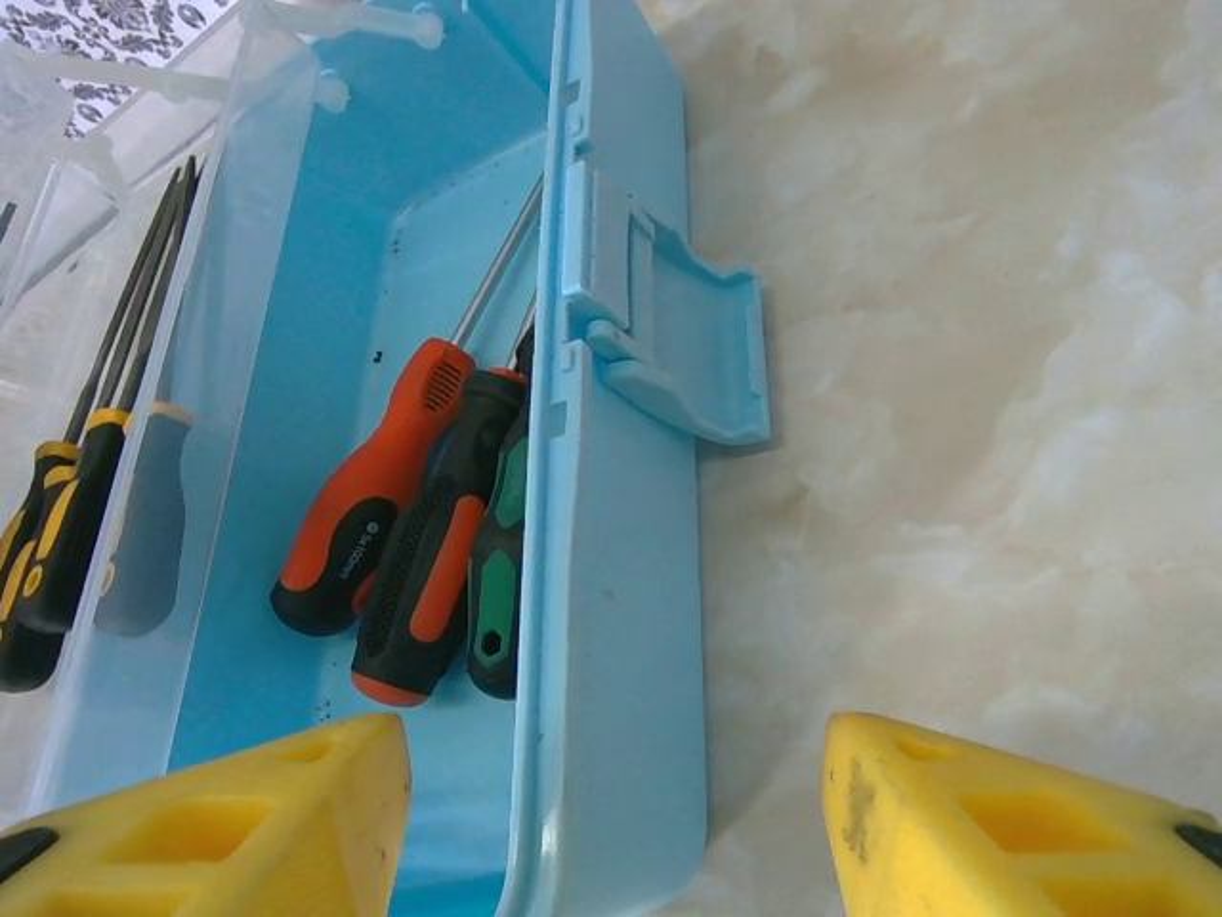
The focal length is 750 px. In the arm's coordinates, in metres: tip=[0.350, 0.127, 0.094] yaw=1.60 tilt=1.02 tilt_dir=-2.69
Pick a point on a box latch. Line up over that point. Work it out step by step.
Box latch: pixel (692, 354)
Spot straight below the gripper: (836, 773)
Offset right in the image: about -0.017 m
Offset up in the image: about 0.099 m
Image right, in the arm's axes = (cos(yaw), sin(yaw)) = (cos(1.60), sin(1.60)) = (-0.029, 1.000)
Image up, in the arm's axes = (-sin(yaw), cos(yaw)) = (-1.000, -0.029)
Move = offset right * image right + offset up * image up = -0.017 * (-0.029, 1.000) + 0.099 * (-1.000, -0.029) = (-0.099, -0.020) m
Target = tip + move = (0.350, 0.127) + (-0.099, -0.020) = (0.251, 0.107) m
Length of the move = sqrt((-0.099)^2 + (-0.020)^2) = 0.101 m
Lined up before the move (within 0.02 m)? 0.101 >= 0.02, so no
